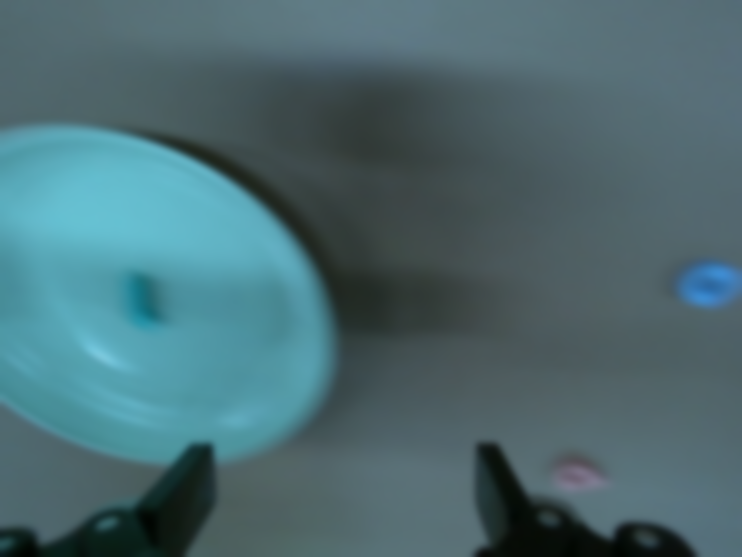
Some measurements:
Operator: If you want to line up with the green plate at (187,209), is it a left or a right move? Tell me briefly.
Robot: The green plate at (187,209)? left.
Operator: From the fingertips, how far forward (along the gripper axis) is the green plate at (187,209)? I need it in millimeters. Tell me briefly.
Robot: The green plate at (187,209) is 55 mm ahead.
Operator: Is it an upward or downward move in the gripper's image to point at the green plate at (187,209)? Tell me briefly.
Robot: Direction: up.
